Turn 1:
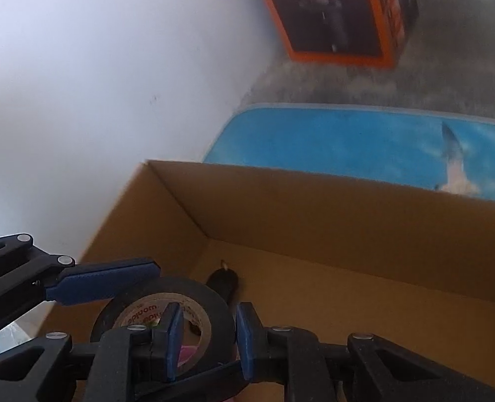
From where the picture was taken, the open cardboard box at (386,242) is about 21.3 centimeters away.
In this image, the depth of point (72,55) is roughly 72.6 centimeters.
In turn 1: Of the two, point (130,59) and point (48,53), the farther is point (130,59).
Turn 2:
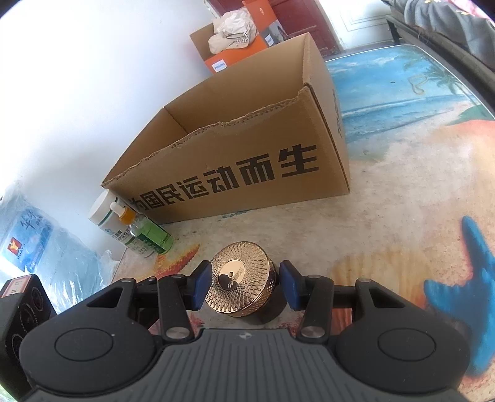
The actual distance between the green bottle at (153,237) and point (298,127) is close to 21.6 centimeters.
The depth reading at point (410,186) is 16.0 centimeters.
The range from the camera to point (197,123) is 41.5 centimeters.
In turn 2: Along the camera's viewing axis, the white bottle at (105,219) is 25.5 centimeters out.
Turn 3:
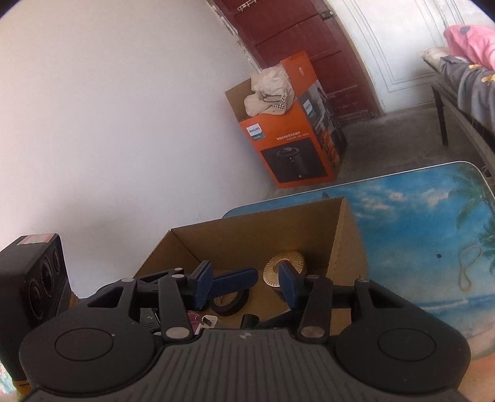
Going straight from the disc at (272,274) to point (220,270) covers 15.6 centimeters.
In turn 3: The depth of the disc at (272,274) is 27.3 centimeters.
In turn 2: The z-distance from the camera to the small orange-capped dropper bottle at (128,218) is 25.2 centimeters.
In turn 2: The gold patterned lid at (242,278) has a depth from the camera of 13.8 centimeters.
